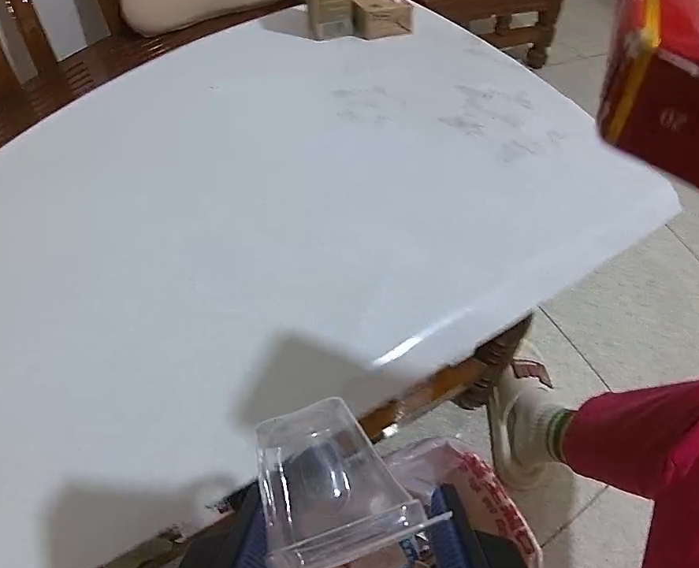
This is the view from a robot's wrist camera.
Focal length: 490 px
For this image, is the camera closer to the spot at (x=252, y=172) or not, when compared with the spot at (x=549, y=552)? yep
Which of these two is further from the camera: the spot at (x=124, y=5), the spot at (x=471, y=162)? the spot at (x=124, y=5)
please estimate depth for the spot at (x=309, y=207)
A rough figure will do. approx. 34 cm
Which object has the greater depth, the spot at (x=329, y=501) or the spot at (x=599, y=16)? the spot at (x=599, y=16)
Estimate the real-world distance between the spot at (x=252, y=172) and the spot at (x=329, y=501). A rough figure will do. approx. 30 cm
